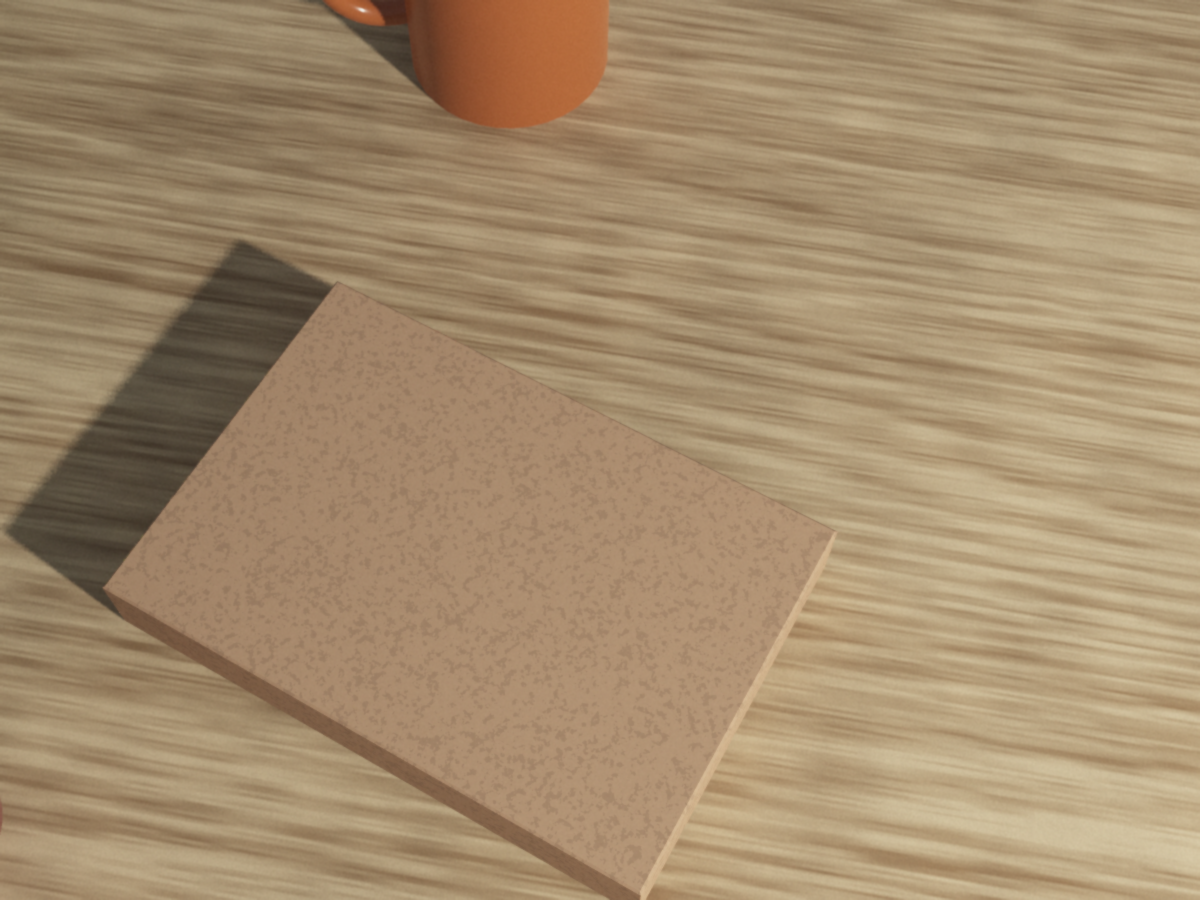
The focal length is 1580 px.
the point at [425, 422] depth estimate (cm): 53
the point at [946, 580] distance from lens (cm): 54
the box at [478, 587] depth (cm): 50
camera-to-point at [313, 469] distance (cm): 52
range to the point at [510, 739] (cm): 48
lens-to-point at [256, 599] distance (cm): 50
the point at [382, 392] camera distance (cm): 53
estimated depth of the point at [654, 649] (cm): 49
